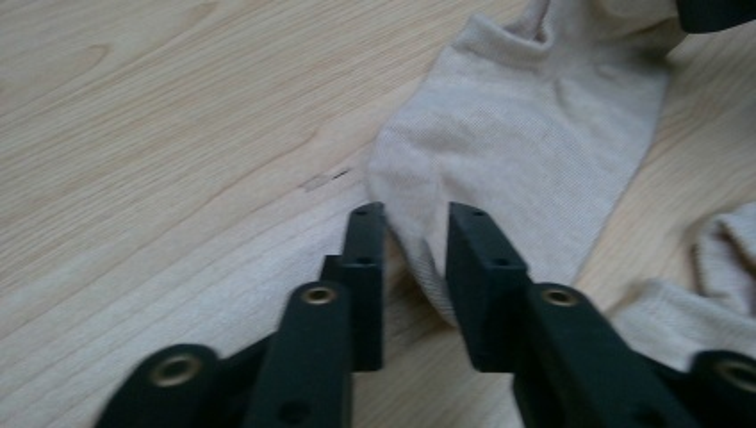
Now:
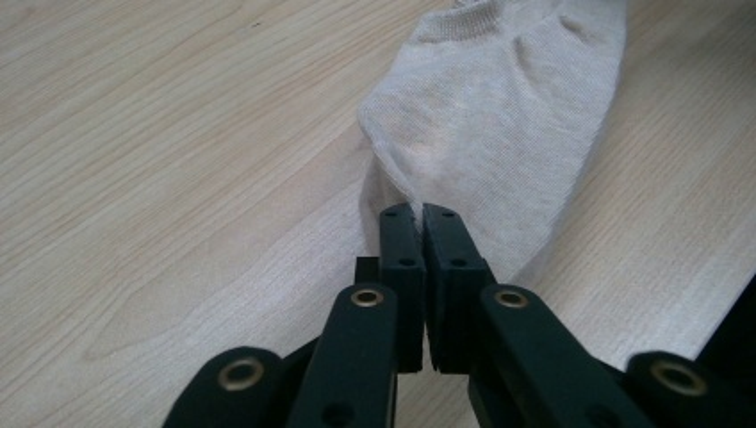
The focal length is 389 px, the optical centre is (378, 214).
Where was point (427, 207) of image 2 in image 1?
moved
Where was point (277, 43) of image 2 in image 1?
hidden
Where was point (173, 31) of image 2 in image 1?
[209, 164]
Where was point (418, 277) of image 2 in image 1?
on the gripper
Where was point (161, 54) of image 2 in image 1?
[186, 208]
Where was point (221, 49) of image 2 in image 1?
[284, 215]
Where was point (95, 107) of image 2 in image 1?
[65, 309]
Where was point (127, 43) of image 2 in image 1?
[134, 177]
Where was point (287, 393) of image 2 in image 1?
on the gripper
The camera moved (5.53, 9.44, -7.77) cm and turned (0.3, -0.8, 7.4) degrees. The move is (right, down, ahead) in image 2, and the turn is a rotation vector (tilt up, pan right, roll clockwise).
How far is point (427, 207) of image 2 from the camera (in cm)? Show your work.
Match in image 1: it moved, so can't triangulate
Depth by eye ≈ 10.8 cm
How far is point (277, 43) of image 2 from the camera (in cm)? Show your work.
Match in image 1: hidden, so can't triangulate
Depth by eye ≈ 20.8 cm
